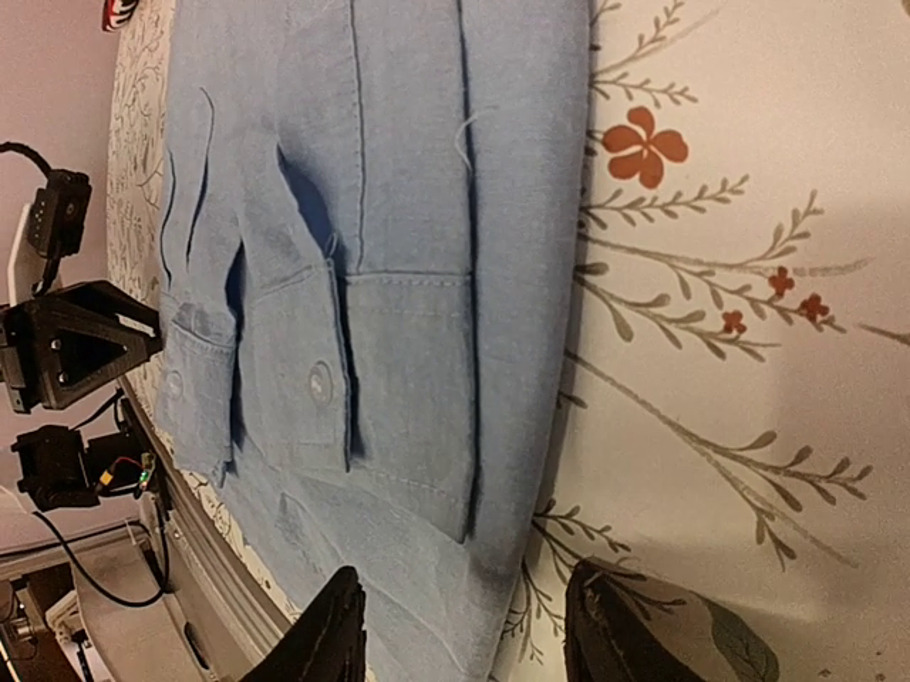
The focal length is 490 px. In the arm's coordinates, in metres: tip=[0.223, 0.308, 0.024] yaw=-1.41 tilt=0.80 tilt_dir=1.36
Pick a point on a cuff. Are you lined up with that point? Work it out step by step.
Cuff: at (196, 377)
Where the gripper would land if lowered vertically: (487, 570)
Offset right in the picture ≈ -0.153 m
Offset up in the picture ≈ 0.021 m
Picture right, in the arm's axes = (cos(yaw), sin(yaw)) = (cos(-1.41), sin(-1.41)) = (0.160, -0.987)
Picture up, in the arm's axes = (-sin(yaw), cos(yaw)) = (0.987, 0.160)
Move = offset right * picture right + offset up * picture up = -0.153 * (0.160, -0.987) + 0.021 * (0.987, 0.160) = (-0.004, 0.154) m
New position = tip + move = (0.223, 0.308) + (-0.004, 0.154) = (0.219, 0.462) m
Distance to move = sqrt((-0.004)^2 + 0.154^2) = 0.154 m
Lined up (within 0.02 m)? 0.154 >= 0.02, so no
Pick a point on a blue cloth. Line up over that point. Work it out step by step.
Blue cloth: at (374, 166)
Where the gripper would land if lowered vertically: (487, 570)
Offset right in the picture ≈ -0.030 m
Offset up in the picture ≈ 0.088 m
Picture right, in the arm's axes = (cos(yaw), sin(yaw)) = (cos(-1.41), sin(-1.41)) = (0.160, -0.987)
Picture up, in the arm's axes = (-sin(yaw), cos(yaw)) = (0.987, 0.160)
Move = offset right * picture right + offset up * picture up = -0.030 * (0.160, -0.987) + 0.088 * (0.987, 0.160) = (0.082, 0.044) m
New position = tip + move = (0.223, 0.308) + (0.082, 0.044) = (0.305, 0.352) m
Distance to move = sqrt(0.082^2 + 0.044^2) = 0.093 m
Lined up before moving (within 0.02 m)? 0.093 >= 0.02, so no
